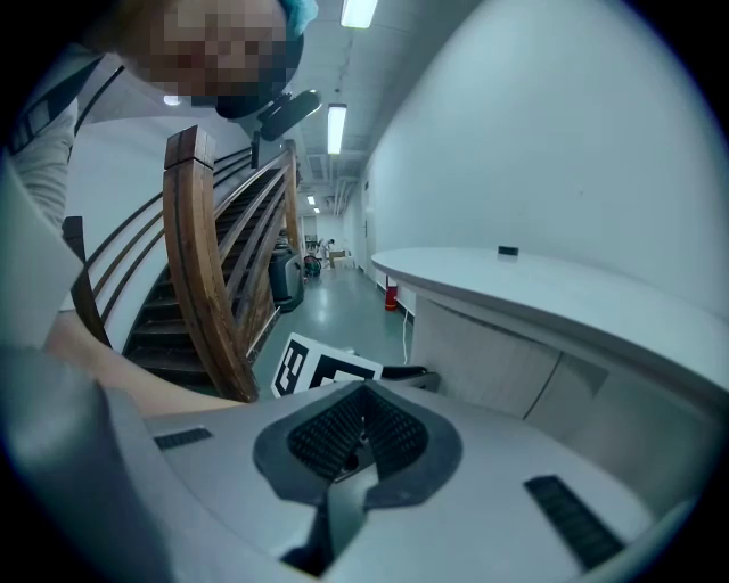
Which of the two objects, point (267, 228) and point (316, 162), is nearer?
point (267, 228)

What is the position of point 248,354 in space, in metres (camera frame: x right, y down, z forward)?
(-0.786, 0.402, 0.996)

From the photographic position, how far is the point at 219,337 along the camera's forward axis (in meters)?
0.56

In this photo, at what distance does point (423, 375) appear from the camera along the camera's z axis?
0.21 m

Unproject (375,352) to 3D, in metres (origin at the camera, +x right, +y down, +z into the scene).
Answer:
(0.068, 0.413, 1.200)

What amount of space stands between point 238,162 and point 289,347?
4.23 meters

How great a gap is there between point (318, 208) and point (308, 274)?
5.608 feet

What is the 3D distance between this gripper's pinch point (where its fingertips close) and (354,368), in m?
0.03

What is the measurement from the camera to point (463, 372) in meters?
0.19

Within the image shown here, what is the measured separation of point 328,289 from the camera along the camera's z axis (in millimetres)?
2563

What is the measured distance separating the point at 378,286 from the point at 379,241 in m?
0.65

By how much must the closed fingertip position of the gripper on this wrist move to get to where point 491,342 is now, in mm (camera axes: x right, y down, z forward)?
(139, -3, 48)

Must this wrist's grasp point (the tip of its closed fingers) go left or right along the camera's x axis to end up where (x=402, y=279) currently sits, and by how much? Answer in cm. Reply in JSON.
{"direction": "right", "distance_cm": 4.1}

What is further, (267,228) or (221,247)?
(267,228)

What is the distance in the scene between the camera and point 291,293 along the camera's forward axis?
183.4cm

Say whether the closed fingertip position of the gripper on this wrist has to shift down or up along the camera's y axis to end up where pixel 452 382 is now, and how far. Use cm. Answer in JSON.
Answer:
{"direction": "down", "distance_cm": 6.4}

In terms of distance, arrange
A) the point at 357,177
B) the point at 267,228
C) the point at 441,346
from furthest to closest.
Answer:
the point at 357,177 → the point at 267,228 → the point at 441,346

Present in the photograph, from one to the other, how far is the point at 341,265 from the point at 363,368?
12.729 feet

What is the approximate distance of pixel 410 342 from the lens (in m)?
1.29

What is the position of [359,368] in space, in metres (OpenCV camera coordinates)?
(-0.005, 0.061, 0.138)

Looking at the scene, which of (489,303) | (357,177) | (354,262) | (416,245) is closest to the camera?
(489,303)

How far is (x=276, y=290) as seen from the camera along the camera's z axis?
170.3cm

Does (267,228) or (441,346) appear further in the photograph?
(267,228)

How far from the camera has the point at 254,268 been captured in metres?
1.23

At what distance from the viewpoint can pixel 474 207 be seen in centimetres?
69.7

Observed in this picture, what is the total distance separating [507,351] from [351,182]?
408.3 centimetres

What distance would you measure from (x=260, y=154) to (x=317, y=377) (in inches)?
193.79
